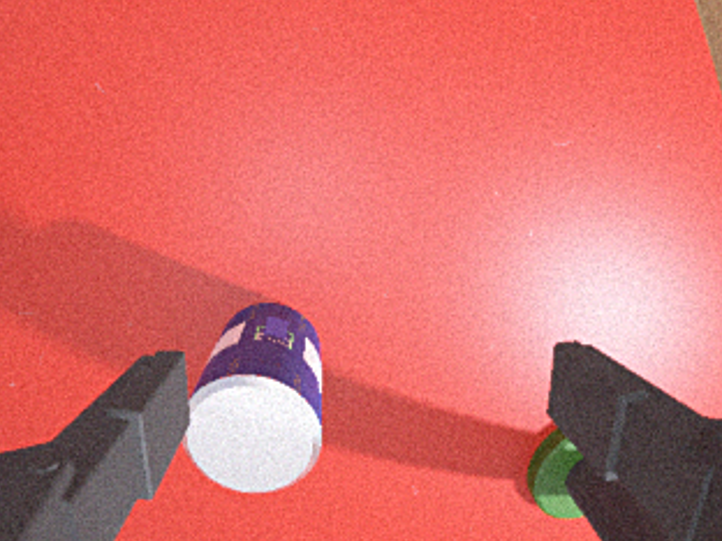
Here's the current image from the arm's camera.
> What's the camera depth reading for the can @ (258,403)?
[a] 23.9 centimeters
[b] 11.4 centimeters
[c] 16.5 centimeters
a
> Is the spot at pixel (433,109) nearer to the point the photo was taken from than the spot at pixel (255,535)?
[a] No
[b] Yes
b
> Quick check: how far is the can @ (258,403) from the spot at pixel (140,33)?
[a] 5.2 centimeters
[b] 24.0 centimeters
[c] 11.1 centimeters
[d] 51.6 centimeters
b
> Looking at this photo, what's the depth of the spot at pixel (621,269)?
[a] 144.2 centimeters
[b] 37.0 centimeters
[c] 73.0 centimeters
b
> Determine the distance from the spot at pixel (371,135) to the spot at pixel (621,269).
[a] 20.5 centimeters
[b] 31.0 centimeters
a
